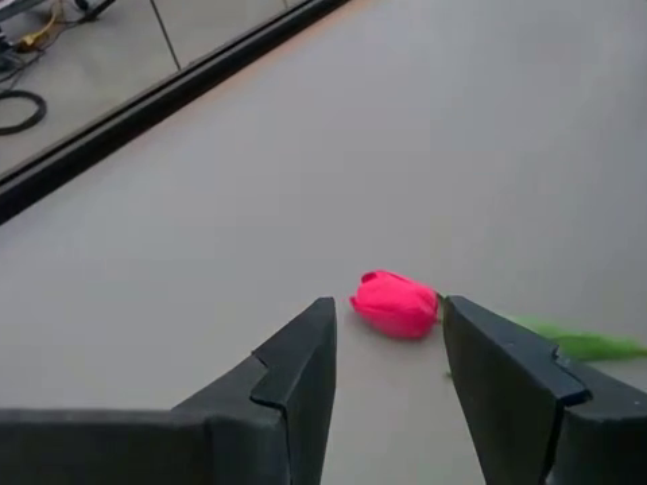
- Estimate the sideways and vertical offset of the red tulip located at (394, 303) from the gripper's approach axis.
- right 1.4 centimetres and down 5.1 centimetres
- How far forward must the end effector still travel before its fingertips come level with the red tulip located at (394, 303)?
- roughly 10.9 centimetres
